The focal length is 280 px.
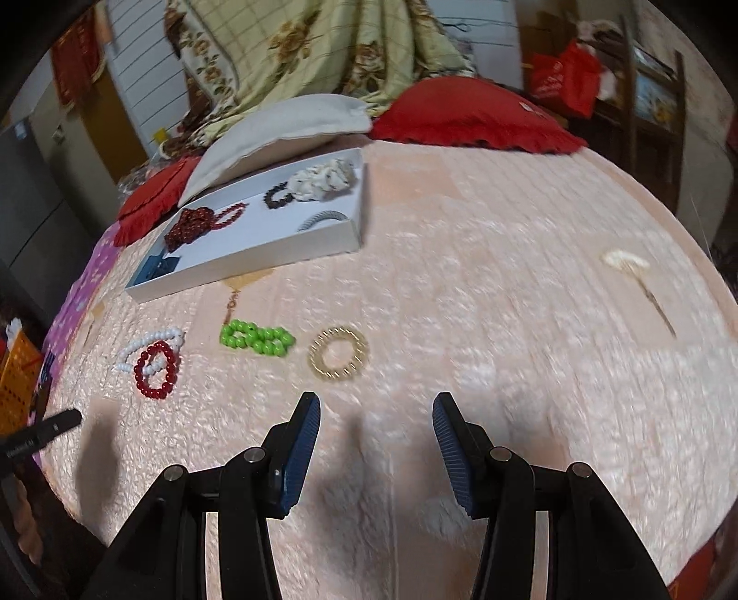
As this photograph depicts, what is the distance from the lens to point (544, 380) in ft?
0.488

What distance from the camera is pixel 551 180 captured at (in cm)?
27.8

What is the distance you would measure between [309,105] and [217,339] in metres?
0.450

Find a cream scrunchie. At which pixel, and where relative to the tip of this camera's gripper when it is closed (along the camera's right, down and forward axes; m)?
(323, 178), offset (-0.055, -0.207, 0.161)

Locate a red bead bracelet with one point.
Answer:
[156,369]

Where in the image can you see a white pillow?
(282,125)

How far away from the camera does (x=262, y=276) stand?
262 millimetres

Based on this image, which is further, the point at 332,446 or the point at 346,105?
the point at 346,105

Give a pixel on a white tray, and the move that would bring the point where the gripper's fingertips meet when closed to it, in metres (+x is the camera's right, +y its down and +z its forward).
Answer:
(258, 261), offset (-0.111, -0.101, 0.128)

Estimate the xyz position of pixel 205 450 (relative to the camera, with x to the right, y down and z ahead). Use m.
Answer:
(-0.119, 0.088, 0.165)

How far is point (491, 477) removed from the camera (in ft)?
0.227

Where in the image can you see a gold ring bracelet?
[338,354]

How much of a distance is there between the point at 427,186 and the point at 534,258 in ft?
0.527

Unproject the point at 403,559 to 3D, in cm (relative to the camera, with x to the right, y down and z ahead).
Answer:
(1.6, 11.8, 10.9)

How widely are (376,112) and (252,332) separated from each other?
79.1 cm

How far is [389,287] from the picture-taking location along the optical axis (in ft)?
0.716

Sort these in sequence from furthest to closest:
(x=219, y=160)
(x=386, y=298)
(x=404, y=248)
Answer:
(x=219, y=160), (x=404, y=248), (x=386, y=298)

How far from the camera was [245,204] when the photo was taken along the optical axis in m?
0.376

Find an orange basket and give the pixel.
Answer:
[19,374]

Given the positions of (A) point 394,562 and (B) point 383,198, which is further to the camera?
(B) point 383,198

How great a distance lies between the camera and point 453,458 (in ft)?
0.283

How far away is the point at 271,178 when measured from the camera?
0.380 m
